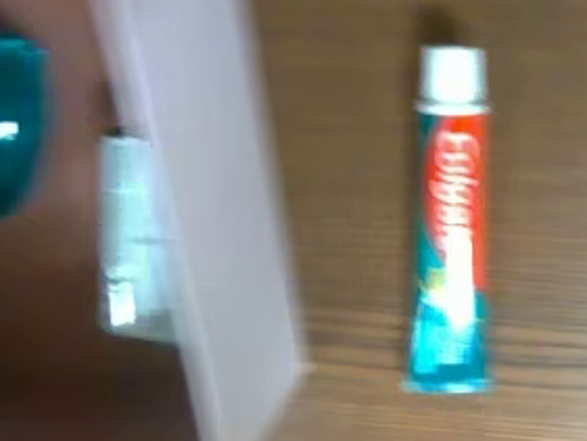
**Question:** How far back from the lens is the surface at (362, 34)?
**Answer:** roughly 26.3 centimeters

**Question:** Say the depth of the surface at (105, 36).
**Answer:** roughly 29.7 centimeters

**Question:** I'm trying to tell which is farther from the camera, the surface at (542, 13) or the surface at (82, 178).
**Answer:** the surface at (82, 178)

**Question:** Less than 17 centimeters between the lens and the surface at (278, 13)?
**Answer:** no

